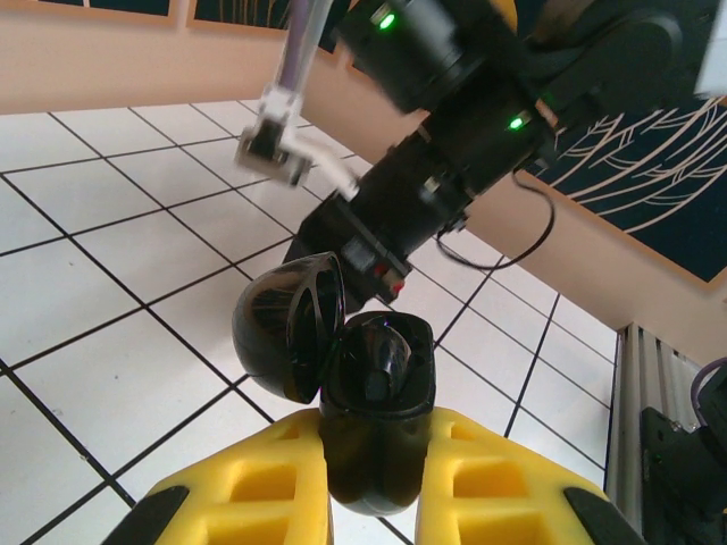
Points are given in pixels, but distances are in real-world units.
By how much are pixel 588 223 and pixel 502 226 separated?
0.131 metres

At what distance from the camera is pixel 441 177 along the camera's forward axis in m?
0.250

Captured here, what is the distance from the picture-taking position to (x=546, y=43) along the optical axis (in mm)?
229

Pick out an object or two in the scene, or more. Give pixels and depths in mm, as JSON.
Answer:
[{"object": "case", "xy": [375, 380], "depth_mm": 75}]

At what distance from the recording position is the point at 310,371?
0.085 meters

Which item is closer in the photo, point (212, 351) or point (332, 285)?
point (332, 285)

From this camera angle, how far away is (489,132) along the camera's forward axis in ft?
0.780

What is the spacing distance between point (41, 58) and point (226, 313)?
362mm

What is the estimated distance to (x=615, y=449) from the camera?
0.458 m

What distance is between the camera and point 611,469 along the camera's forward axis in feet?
1.418

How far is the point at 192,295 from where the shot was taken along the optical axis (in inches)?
15.34

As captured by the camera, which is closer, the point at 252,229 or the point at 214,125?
the point at 252,229

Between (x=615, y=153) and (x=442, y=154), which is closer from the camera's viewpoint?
(x=442, y=154)

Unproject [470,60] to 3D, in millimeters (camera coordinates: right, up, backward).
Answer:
(55, 108, -225)

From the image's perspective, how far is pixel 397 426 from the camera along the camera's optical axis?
2.93 inches

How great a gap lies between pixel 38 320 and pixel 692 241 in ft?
2.541

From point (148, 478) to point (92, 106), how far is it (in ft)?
1.604

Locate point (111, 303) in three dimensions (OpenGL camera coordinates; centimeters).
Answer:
(-19.6, -2.3, -35.1)
